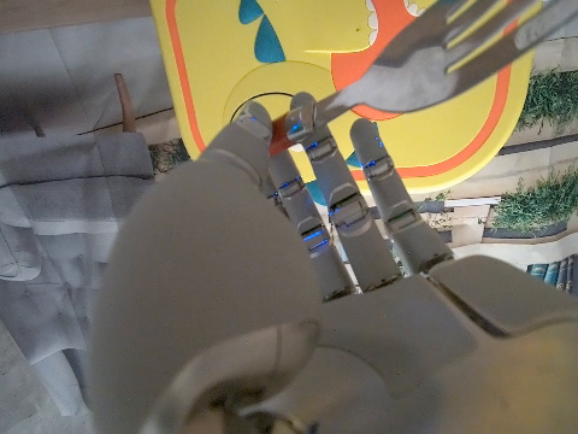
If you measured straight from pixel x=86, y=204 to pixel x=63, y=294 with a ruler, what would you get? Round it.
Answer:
about 25 cm
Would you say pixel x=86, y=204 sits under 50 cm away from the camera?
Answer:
no
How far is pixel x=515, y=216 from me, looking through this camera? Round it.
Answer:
about 61 cm
